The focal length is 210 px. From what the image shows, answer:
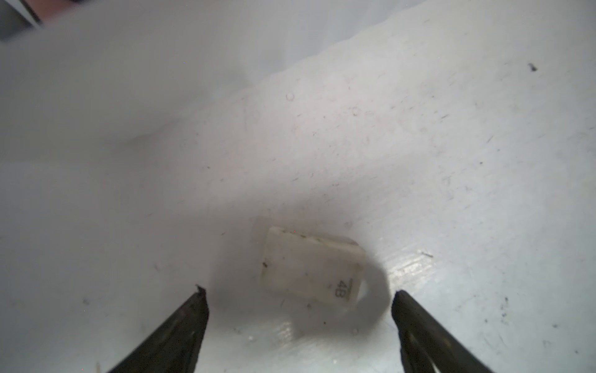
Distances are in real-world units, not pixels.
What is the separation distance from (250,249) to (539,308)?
5.52 inches

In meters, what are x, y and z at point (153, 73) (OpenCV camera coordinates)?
(-0.063, -0.045, 0.092)

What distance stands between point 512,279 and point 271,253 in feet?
0.375

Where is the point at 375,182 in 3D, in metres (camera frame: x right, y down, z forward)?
(0.037, 0.000, 0.097)

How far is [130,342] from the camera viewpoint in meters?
0.101

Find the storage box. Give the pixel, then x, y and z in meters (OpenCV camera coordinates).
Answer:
(129, 81), at (-0.074, -0.042, 0.093)

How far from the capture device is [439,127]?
96 mm

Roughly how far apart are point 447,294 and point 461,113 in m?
0.080

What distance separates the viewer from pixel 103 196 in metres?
0.098

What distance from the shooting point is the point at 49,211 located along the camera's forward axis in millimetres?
99

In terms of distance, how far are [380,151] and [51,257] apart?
16.2 centimetres

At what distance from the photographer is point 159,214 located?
99mm

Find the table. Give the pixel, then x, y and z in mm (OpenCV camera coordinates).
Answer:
(452, 162), at (72, -9, 97)

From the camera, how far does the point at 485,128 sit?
97mm

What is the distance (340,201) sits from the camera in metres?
0.098

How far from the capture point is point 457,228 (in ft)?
0.322
